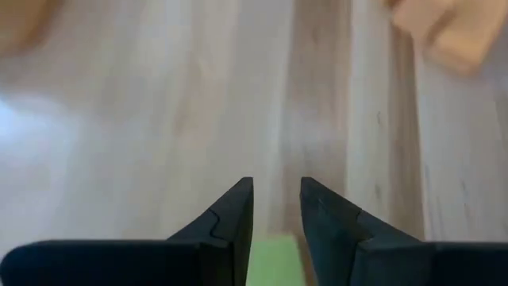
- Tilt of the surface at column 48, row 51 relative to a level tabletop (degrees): 0
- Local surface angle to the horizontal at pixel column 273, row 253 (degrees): 0
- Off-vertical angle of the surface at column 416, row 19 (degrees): 2
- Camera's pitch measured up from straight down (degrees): 18
